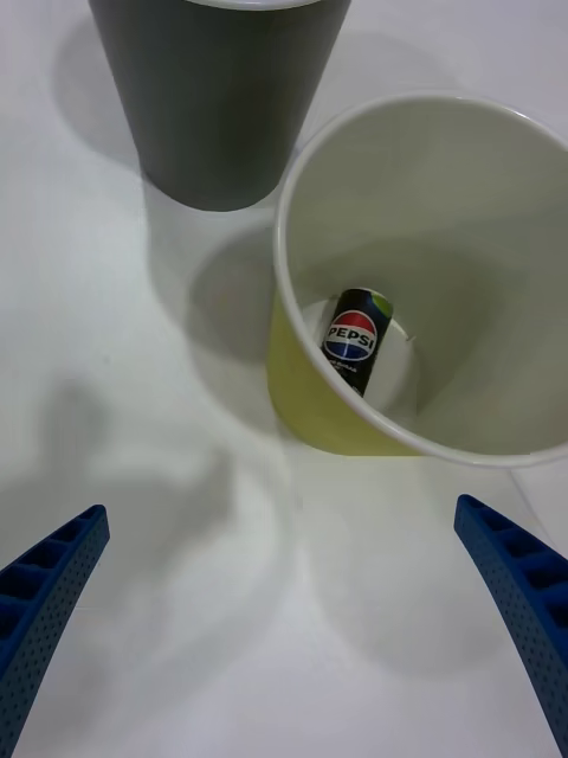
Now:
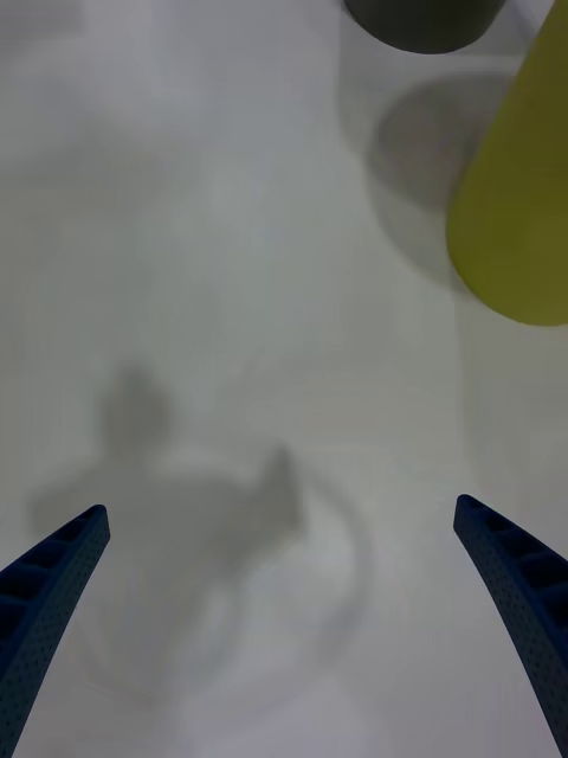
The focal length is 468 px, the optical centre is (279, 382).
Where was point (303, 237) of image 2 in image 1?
[134, 414]
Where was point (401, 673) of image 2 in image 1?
out of view
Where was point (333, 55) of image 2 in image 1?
[139, 222]
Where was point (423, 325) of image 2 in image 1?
[258, 476]
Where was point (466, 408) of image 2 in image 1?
[307, 545]
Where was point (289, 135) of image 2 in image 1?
[107, 313]
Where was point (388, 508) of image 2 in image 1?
[250, 658]
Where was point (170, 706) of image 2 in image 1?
out of view
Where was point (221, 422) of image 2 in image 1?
[81, 618]
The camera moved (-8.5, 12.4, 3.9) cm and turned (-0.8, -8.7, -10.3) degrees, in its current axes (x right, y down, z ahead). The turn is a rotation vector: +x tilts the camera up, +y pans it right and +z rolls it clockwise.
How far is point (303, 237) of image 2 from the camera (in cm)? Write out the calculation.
Same point in image 1: (134, 414)
Lens distortion: small
With the camera's turn undone = (134, 414) rotated by (0.8, 8.7, 10.3) degrees = (206, 387)
Disparity in y = 387 - 237 = 150 px
Pixels from centre = 387 - 382 = 5 px
Depth = (focal length × move down - pixels from centre × move ahead) / disparity = (468 × 12.4 - 5 × 3.9) / 150 = (5803.2 - 19.5) / 150 = 5783.7 / 150 = 38.6 cm
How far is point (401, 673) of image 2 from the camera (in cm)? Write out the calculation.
Same point in image 1: out of view, so can't triangulate
Depth ≈ 31.7 cm
